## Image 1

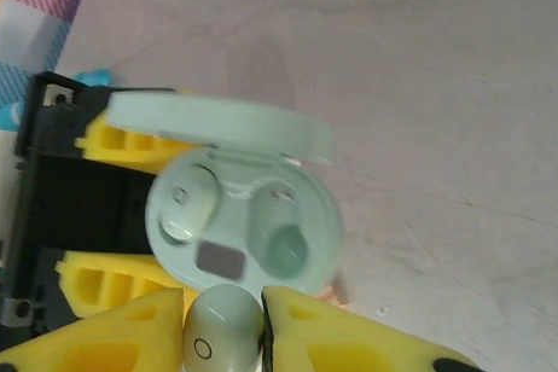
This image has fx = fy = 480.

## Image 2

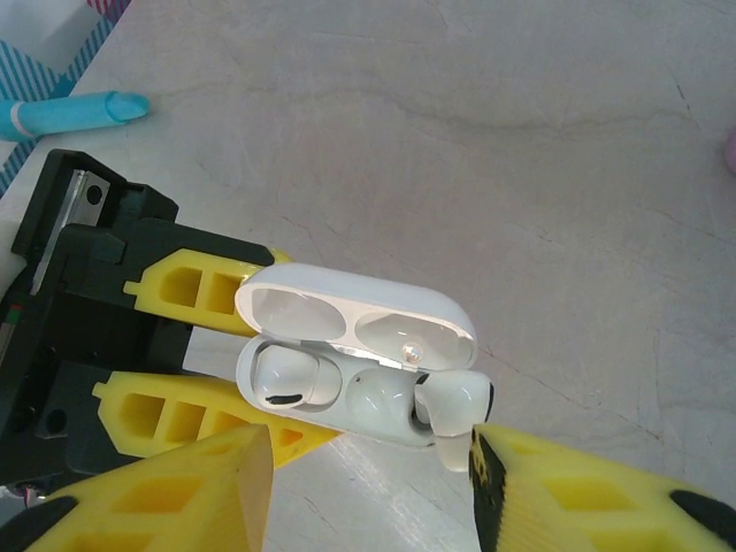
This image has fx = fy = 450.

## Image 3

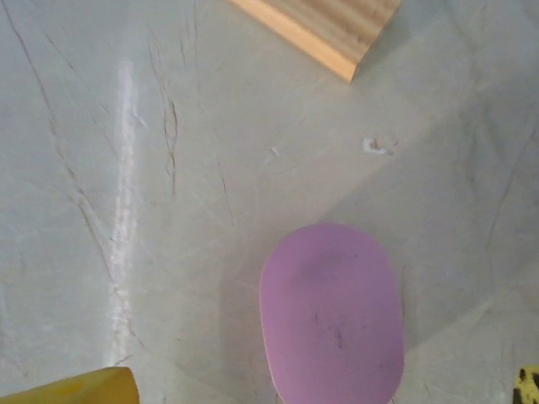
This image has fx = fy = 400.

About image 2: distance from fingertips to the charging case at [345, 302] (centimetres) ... 3
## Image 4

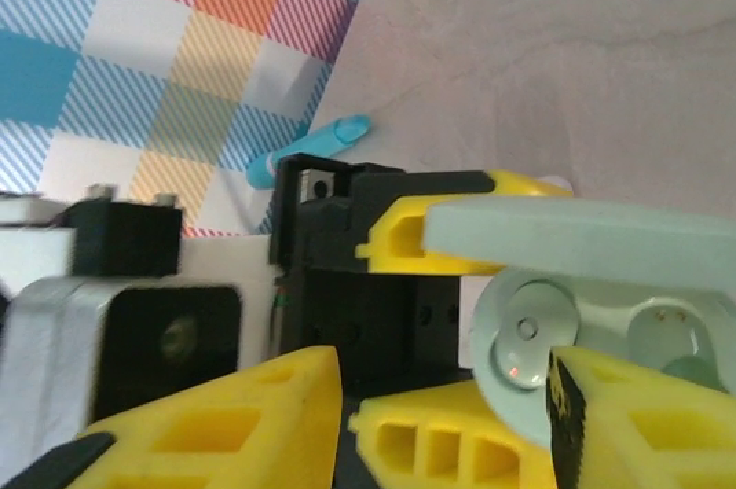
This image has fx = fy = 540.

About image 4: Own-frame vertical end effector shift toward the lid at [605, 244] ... up
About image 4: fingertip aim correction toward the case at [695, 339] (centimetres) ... right 5, then up 0
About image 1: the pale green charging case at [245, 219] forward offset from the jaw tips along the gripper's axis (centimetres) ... 4
